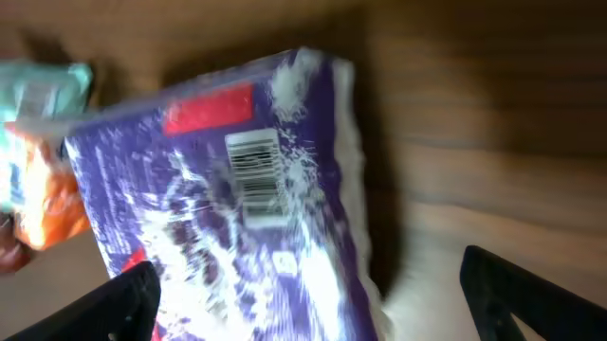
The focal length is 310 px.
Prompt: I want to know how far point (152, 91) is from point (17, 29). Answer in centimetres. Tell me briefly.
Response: That's roughly 12.8 centimetres.

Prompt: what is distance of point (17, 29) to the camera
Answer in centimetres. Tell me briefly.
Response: About 21.2 centimetres from the camera.

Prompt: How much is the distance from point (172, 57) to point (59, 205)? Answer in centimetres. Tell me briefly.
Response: Roughly 10.1 centimetres in a straight line.

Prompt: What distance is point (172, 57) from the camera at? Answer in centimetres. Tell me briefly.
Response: 16.2 centimetres or so.

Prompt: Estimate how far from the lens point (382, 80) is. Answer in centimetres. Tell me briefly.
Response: Roughly 12.1 centimetres.

